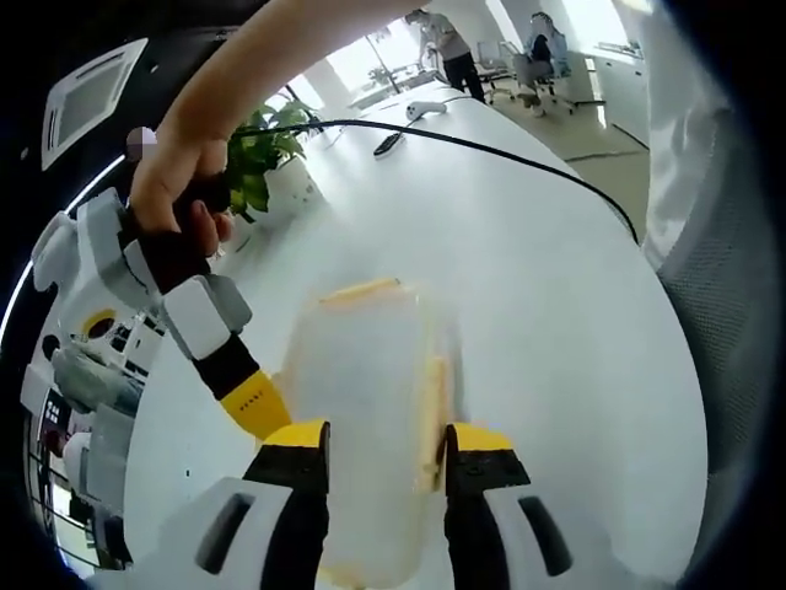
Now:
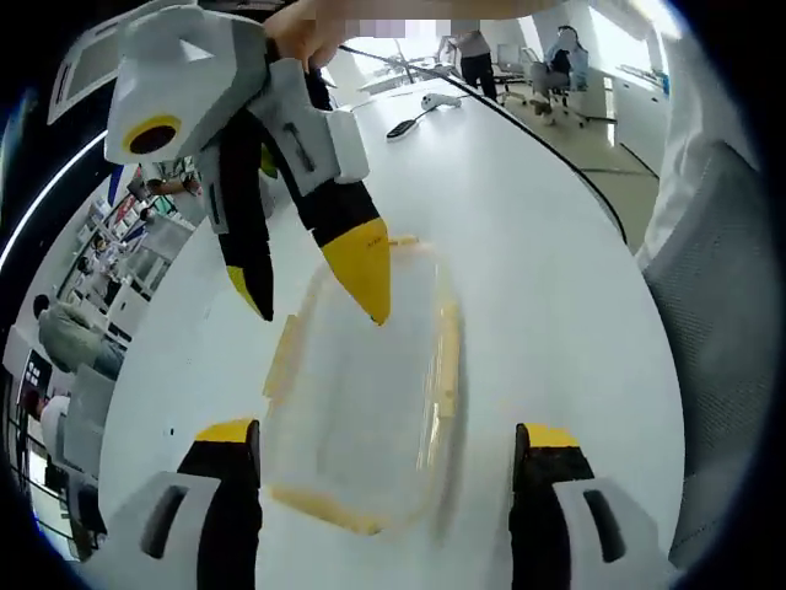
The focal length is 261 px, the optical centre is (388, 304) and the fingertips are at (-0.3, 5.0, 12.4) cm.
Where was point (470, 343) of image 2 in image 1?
[468, 367]
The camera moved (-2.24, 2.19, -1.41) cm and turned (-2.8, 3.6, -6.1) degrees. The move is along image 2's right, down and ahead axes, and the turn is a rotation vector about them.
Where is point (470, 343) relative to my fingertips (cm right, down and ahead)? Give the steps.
Same point in image 1: (468, 367)
Lens distortion: too large to triangulate
Depth by eye ≈ 19.7 cm
Right of the camera ≈ 6.5 cm
Down from the camera ≈ 3.1 cm
From the fingertips = (right, down, depth) - fingertips = (6.5, 3.1, 19.7) - (-0.3, 5.0, 12.4) = (6.8, -1.9, 7.3) cm
Would closing now pinch that exact spot? no
